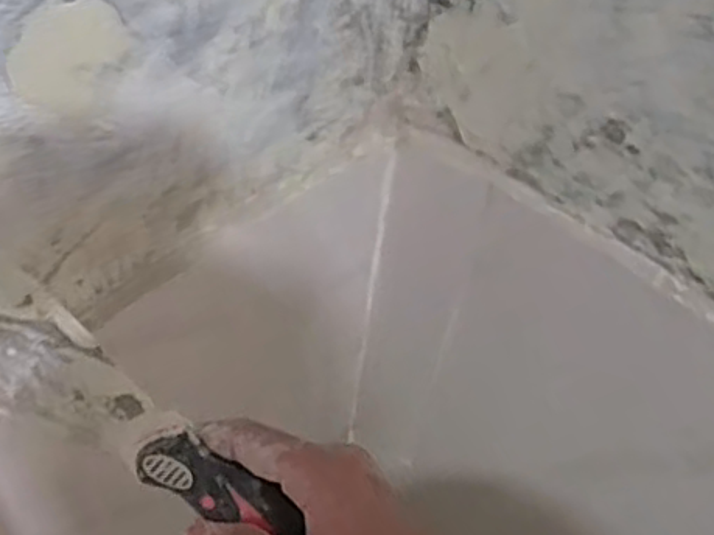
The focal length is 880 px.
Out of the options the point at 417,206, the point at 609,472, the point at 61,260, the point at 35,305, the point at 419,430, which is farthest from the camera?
the point at 419,430

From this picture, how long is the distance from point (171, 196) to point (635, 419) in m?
0.432

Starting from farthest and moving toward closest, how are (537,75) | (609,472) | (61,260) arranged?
(609,472)
(537,75)
(61,260)

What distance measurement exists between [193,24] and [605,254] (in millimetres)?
332

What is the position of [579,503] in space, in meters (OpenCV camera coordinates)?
(0.219, 0.232, 0.873)

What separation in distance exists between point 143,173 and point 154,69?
2.70 inches

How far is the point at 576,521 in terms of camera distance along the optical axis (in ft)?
2.924

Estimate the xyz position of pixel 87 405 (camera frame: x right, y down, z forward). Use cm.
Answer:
(-10.9, 5.6, 35.4)

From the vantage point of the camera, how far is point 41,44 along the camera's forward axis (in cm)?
41.6

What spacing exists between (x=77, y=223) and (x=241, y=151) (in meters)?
0.129

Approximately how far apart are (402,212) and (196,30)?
12.13 inches

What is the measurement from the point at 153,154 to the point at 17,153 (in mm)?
92

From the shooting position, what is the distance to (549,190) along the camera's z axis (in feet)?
2.097

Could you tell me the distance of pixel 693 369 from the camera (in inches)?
25.90

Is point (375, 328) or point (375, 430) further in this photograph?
point (375, 430)

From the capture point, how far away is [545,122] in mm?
609

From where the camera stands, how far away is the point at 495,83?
618mm

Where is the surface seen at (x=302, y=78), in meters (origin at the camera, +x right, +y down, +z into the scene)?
(-0.036, -0.126, 0.588)

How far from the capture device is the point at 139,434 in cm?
35.6

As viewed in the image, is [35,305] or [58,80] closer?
[35,305]

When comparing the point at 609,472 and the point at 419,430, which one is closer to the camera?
the point at 609,472

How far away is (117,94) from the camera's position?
469 millimetres

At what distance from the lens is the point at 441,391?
0.895 metres
